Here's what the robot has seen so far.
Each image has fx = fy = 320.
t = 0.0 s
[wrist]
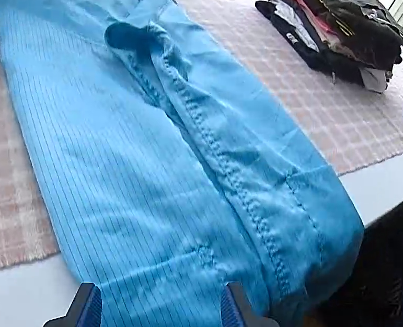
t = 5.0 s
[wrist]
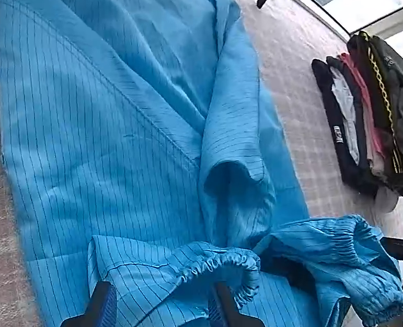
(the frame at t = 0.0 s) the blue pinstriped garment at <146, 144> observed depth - 26.9 centimeters
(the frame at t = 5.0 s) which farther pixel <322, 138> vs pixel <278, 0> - pixel <278, 0>
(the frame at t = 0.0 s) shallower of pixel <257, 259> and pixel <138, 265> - pixel <138, 265>
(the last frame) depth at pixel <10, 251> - 16.1 centimeters
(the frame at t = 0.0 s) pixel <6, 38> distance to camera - 29.9 centimeters
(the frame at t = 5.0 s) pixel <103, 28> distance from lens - 24.5 centimeters
